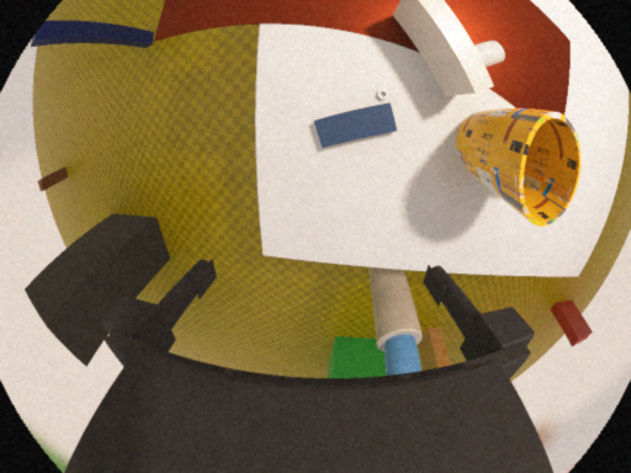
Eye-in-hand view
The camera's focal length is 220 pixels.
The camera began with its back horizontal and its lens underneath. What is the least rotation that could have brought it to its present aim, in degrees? 32
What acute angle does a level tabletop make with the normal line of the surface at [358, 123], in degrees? 90
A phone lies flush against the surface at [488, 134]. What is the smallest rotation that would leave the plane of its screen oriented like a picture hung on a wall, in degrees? 3
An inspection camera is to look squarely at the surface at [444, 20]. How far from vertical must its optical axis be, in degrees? 1
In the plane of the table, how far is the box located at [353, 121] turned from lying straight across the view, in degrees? 17
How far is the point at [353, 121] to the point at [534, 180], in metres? 0.207
